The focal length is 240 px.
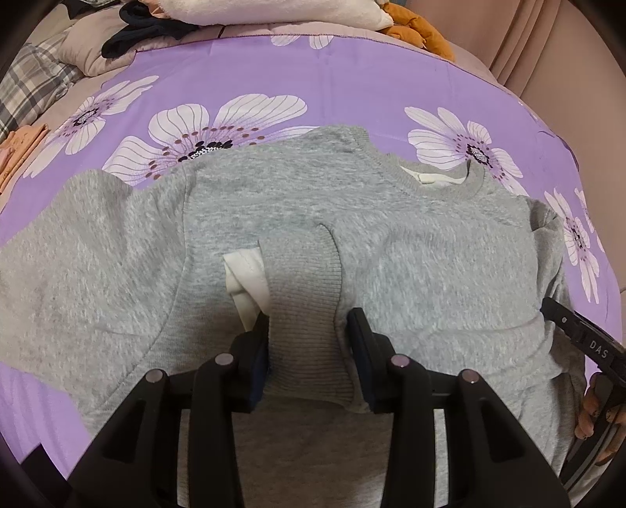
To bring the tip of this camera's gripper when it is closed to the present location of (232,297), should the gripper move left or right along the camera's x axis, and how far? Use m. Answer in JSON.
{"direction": "left", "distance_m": 0.039}

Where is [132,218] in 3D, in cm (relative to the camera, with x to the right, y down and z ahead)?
(-11.1, -2.3, 11.5)

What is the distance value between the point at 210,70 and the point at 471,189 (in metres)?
0.387

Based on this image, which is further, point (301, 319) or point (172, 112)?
point (172, 112)

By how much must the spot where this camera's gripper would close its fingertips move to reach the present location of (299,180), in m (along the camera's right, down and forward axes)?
(-0.009, -0.085, 0.024)

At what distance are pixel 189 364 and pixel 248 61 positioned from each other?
41.6 cm

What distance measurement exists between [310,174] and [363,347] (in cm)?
11.8

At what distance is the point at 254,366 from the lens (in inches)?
2.93

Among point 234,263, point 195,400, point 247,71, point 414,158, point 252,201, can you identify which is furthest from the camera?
point 247,71

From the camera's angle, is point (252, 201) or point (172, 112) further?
point (172, 112)

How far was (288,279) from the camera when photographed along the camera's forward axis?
4.38 inches

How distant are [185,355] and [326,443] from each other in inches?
3.00

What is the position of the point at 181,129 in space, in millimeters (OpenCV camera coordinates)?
(-127, -120, 181)

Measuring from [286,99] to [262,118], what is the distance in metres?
0.051

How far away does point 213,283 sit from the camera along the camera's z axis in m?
0.113

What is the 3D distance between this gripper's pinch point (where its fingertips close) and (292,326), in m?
0.028

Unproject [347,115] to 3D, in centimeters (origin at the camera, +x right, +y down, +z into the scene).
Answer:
(3.6, -15.0, 22.7)

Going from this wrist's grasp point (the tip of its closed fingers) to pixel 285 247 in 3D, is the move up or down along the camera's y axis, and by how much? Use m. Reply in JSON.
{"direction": "up", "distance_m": 0.039}

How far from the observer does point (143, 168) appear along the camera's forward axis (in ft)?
0.496

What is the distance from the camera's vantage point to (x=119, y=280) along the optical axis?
0.097 m

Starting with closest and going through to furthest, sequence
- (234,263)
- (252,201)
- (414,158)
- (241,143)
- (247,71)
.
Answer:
(234,263)
(252,201)
(241,143)
(414,158)
(247,71)

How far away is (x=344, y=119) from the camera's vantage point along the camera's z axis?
22.2 centimetres

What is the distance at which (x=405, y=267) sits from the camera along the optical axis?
13.6 cm

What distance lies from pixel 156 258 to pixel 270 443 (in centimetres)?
10.9

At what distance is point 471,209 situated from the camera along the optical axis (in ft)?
0.577

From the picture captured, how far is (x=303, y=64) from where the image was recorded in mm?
295

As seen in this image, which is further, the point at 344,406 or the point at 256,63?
the point at 256,63
